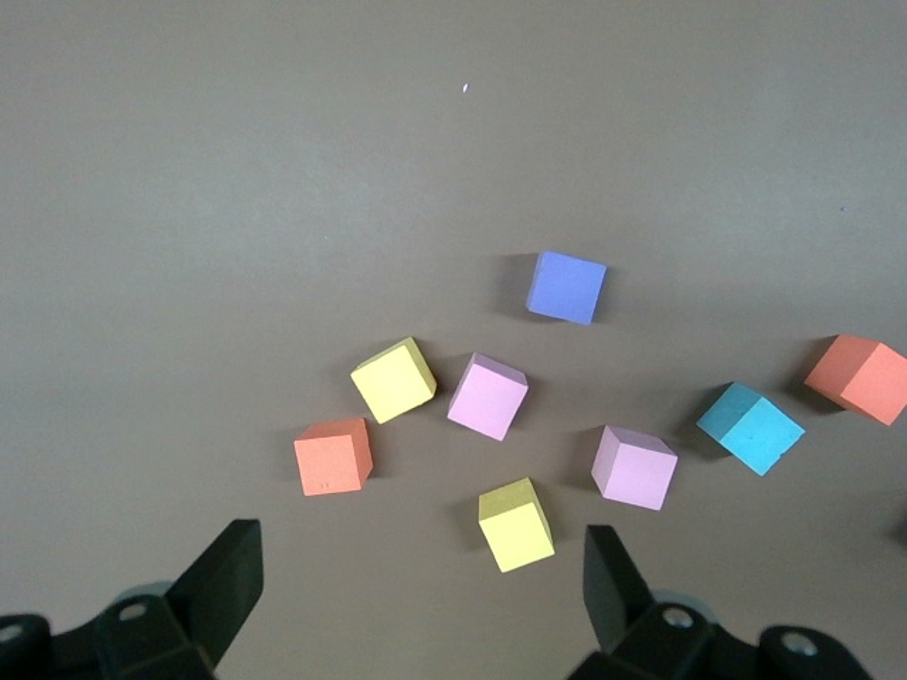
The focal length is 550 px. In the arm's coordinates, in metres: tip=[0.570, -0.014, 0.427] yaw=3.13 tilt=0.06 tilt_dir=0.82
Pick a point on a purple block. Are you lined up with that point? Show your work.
Purple block: at (634, 463)
Spot straight below the gripper: (463, 352)
Gap right in the image ≈ 0.168 m
Gap up in the image ≈ -0.106 m
Image right, in the arm's axes = (cos(yaw), sin(yaw)) = (cos(3.13), sin(3.13)) = (-1.000, 0.012)
Image up, in the arm's axes = (-sin(yaw), cos(yaw)) = (-0.012, -1.000)
Move = gap right × image right + gap up × image up = 0.168 × (-1.000, 0.012) + (-0.106) × (-0.012, -1.000) = (-0.167, 0.108) m
Target = tip + move = (0.570, -0.014) + (-0.167, 0.108) = (0.403, 0.094) m
Distance to move = √((-0.167)² + 0.108²) = 0.199 m
Lined up (within 0.02 m)? 0.199 ≥ 0.02, so no
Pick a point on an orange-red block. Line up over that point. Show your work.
Orange-red block: at (332, 449)
Spot straight below the gripper: (463, 352)
Gap right in the image ≈ -0.132 m
Gap up in the image ≈ -0.088 m
Image right, in the arm's axes = (cos(yaw), sin(yaw)) = (cos(3.13), sin(3.13)) = (-1.000, 0.012)
Image up, in the arm's axes = (-sin(yaw), cos(yaw)) = (-0.012, -1.000)
Move = gap right × image right + gap up × image up = -0.132 × (-1.000, 0.012) + (-0.088) × (-0.012, -1.000) = (0.133, 0.086) m
Target = tip + move = (0.570, -0.014) + (0.133, 0.086) = (0.703, 0.072) m
Distance to move = √(0.133² + 0.086²) = 0.158 m
Lined up before moving (within 0.02 m)? 0.158 ≥ 0.02, so no
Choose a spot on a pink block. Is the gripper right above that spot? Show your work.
Pink block: at (492, 388)
Spot straight below the gripper: (463, 352)
Gap right in the image ≈ 0.029 m
Gap up in the image ≈ -0.028 m
Image right, in the arm's axes = (cos(yaw), sin(yaw)) = (cos(3.13), sin(3.13)) = (-1.000, 0.012)
Image up, in the arm's axes = (-sin(yaw), cos(yaw)) = (-0.012, -1.000)
Move = gap right × image right + gap up × image up = 0.029 × (-1.000, 0.012) + (-0.028) × (-0.012, -1.000) = (-0.029, 0.028) m
Target = tip + move = (0.570, -0.014) + (-0.029, 0.028) = (0.541, 0.014) m
Distance to move = √((-0.029)² + 0.028²) = 0.040 m
Lined up (within 0.02 m)? 0.040 ≥ 0.02, so no
